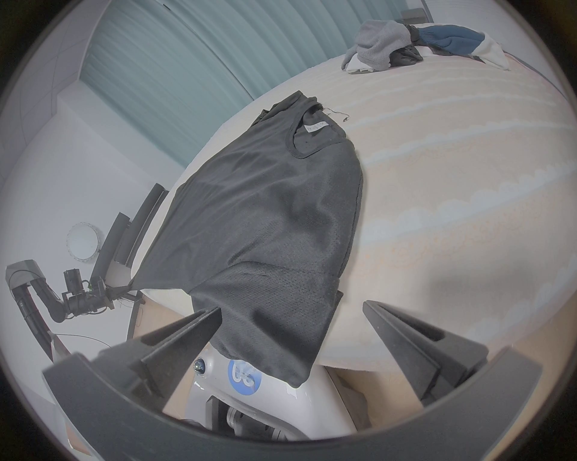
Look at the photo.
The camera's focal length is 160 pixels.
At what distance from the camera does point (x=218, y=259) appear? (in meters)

0.168m

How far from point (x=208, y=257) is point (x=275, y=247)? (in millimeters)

111mm

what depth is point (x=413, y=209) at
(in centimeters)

8.7cm

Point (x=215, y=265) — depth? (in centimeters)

16.5cm

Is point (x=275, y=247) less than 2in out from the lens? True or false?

False

